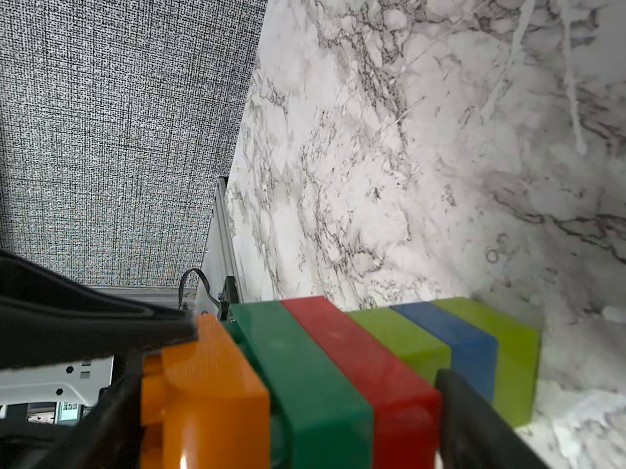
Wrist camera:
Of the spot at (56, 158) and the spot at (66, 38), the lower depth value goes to the spot at (66, 38).
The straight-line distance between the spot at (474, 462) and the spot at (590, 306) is 2.6 inches.
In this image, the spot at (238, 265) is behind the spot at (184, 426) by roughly 17.5 inches.
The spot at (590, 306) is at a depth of 4.7 inches.
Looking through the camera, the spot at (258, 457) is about 2.8 inches away.
